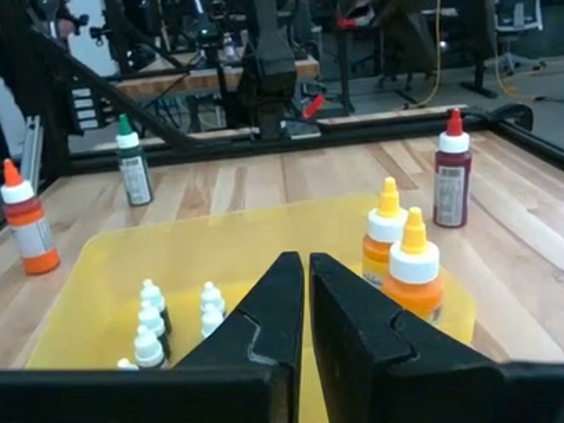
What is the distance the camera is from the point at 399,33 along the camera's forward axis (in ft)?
1.388

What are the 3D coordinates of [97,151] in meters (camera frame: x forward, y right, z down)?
(0.806, -0.334, -0.108)

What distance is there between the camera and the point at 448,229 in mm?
470

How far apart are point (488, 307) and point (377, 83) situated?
4739 millimetres

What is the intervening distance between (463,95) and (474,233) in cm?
428.0

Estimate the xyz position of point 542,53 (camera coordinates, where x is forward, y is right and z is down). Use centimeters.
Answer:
(458.2, 264.3, -160.5)

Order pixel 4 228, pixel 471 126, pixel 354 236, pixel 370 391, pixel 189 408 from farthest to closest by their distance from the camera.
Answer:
1. pixel 471 126
2. pixel 4 228
3. pixel 354 236
4. pixel 370 391
5. pixel 189 408

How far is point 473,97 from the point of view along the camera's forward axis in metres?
4.146

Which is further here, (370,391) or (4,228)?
(4,228)

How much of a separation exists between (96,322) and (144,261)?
0.065 meters

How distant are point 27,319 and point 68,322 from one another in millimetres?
119

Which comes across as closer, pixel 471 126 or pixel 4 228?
pixel 4 228

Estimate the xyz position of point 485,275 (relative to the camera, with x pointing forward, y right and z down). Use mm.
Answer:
(394, 176, 55)

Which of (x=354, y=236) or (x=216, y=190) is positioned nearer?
(x=354, y=236)

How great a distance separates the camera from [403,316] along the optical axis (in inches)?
2.91

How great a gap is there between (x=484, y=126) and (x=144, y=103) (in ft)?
4.351

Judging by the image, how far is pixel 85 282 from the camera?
347mm

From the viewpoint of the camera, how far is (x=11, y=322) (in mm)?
391

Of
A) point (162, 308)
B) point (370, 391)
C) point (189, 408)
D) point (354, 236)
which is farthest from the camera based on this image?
point (354, 236)

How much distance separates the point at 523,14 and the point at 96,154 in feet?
15.687

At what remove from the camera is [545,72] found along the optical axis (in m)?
4.734

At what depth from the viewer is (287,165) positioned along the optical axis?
69.7 centimetres

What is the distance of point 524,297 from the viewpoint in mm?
362
